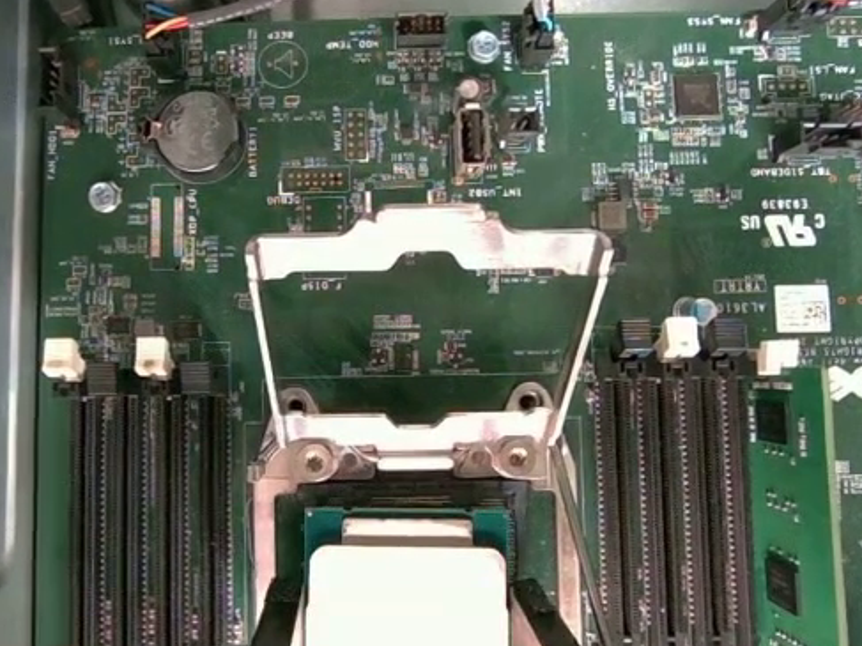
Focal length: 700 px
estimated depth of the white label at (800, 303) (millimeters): 167
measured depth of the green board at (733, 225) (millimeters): 169
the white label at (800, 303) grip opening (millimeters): 13
